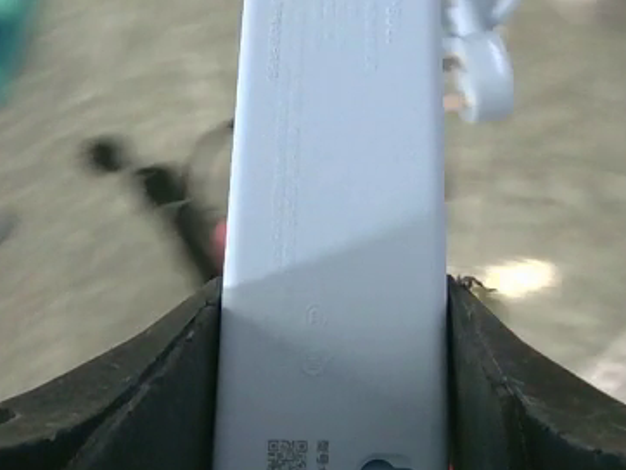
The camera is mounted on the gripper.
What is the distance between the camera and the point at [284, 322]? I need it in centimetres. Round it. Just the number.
12

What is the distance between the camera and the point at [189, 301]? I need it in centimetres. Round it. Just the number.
13

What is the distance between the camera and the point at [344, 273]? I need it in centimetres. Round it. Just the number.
12

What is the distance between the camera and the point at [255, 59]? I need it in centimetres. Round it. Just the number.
14

